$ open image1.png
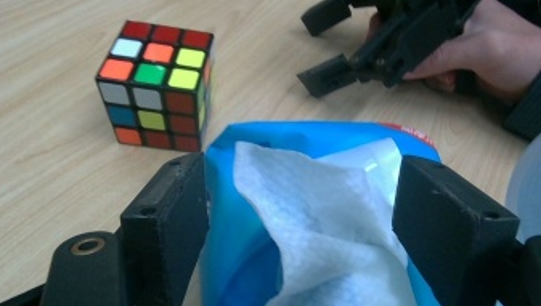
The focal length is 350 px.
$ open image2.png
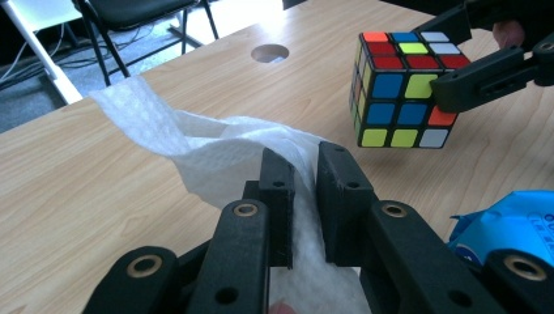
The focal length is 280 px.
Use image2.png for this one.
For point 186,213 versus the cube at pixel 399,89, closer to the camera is the cube at pixel 399,89.
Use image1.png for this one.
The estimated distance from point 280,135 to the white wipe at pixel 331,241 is 6 centimeters.
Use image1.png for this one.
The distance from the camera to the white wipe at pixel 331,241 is 12 centimeters.
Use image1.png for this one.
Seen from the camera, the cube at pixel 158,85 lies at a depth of 19 centimeters.
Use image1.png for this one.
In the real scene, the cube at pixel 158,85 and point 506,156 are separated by 26 centimeters, point to point.
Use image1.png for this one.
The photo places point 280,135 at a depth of 16 centimeters.
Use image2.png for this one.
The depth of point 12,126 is 123 centimeters.
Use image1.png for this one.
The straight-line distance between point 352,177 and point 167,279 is 7 centimeters.
